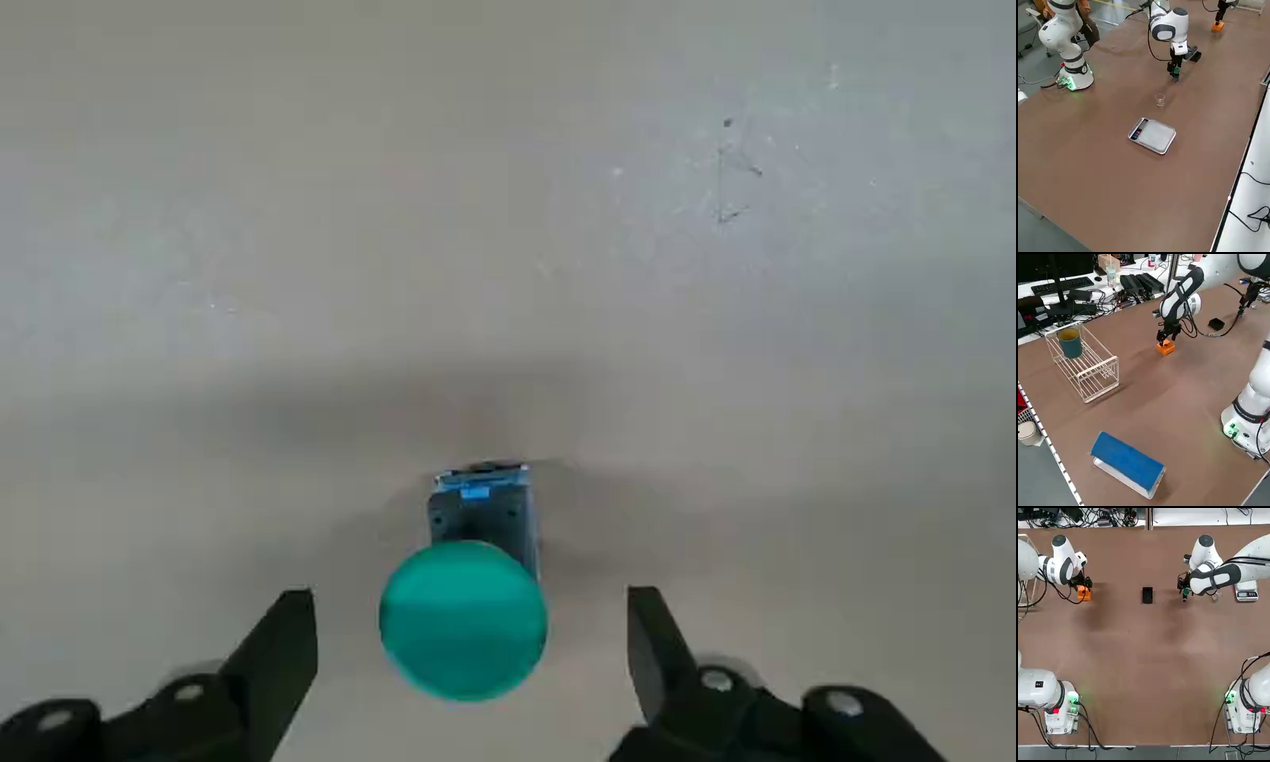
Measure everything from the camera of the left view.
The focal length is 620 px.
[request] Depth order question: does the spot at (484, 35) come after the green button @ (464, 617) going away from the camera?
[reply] Yes
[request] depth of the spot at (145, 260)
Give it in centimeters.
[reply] 20.9 centimeters
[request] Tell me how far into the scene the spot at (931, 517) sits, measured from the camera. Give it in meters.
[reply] 0.201 meters
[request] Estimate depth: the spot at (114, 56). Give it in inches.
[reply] 7.9 inches
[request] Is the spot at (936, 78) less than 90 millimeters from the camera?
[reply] No
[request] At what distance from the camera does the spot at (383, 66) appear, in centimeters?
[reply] 19.5 centimeters
